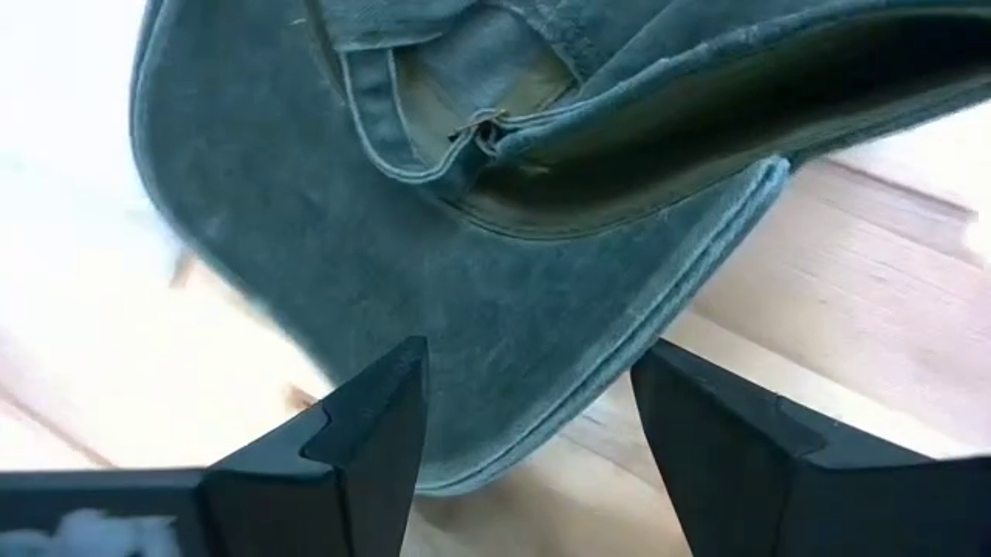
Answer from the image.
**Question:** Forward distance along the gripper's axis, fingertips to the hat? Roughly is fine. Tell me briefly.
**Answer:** Close to 52 millimetres.

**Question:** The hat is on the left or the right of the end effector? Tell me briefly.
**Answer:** Confirmed: left.

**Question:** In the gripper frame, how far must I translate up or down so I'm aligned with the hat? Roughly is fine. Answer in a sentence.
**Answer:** Moving 33 millimetres up aligns it.

